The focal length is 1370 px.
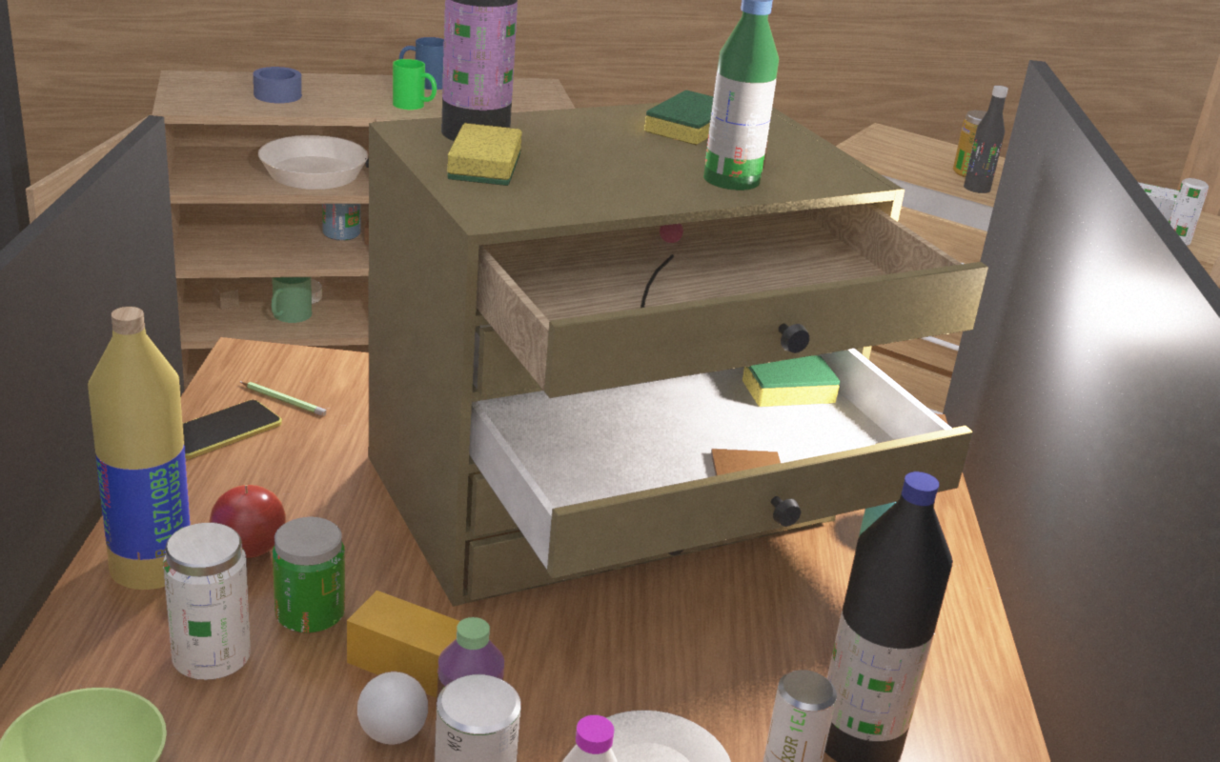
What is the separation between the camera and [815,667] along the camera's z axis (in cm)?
145.8

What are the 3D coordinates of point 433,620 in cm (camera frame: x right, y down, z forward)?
(-17.9, 24.3, 138.3)

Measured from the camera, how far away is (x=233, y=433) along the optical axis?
173.3cm

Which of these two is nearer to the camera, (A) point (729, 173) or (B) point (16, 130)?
(A) point (729, 173)

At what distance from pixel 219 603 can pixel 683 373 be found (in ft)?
1.63

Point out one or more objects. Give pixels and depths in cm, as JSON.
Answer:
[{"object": "pencil", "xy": [285, 398], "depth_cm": 182.0}, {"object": "sponge", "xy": [792, 382], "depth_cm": 155.0}]

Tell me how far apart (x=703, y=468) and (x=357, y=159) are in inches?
74.64

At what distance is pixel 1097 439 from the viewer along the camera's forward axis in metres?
1.33

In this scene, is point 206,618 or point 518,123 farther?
point 518,123

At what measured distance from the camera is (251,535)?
149.1 cm

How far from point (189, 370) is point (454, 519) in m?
2.05

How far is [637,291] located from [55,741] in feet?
2.29

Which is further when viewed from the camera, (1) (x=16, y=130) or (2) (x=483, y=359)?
(1) (x=16, y=130)

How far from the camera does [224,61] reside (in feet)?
12.90

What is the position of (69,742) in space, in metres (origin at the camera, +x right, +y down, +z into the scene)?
(-0.499, 0.334, 1.262)

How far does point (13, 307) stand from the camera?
4.695ft

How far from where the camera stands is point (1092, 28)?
14.673ft

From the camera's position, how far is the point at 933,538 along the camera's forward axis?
1.22m
